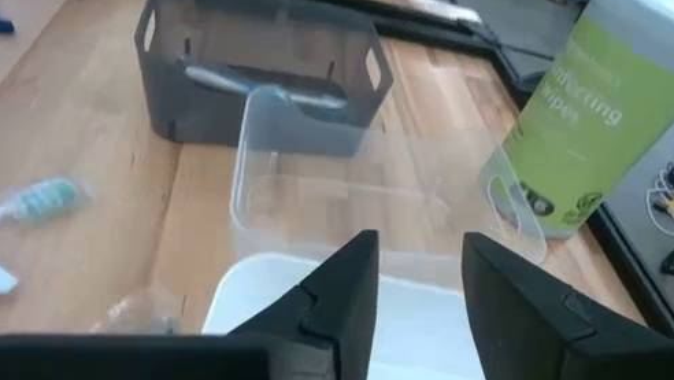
The left/right displacement of the toothbrush at (50, 198) relative to the tool tip is 23 centimeters to the left.
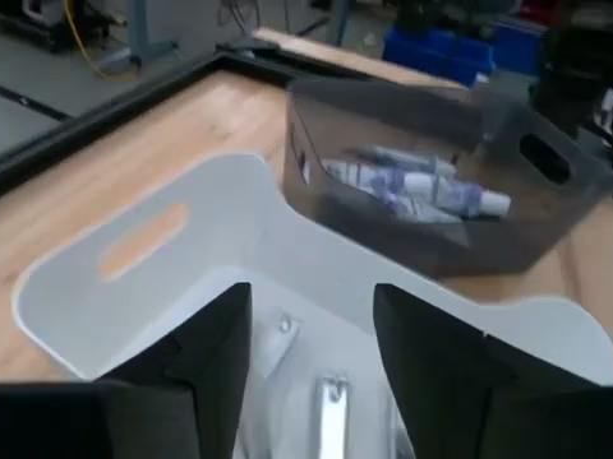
The left/right displacement of the white tray at (93, 319) relative to the tool tip is 9 centimeters to the left.
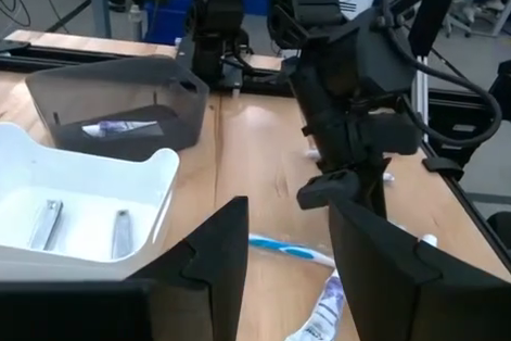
The left/right displacement of the toothbrush at (259, 241) relative to the tool tip is 1 centimeter to the left.
